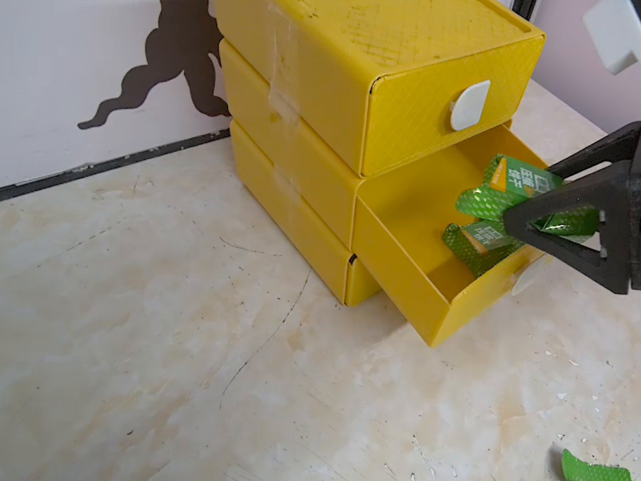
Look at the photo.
Checking: how far is the point at <7, 11> from my camera right now (metres)?
Answer: 0.460
Checking: how far is the point at <348, 434> from my camera right now (metres)?
Answer: 0.339
Checking: how far is the point at <204, 317> from my camera right now (metres)?
Answer: 0.409
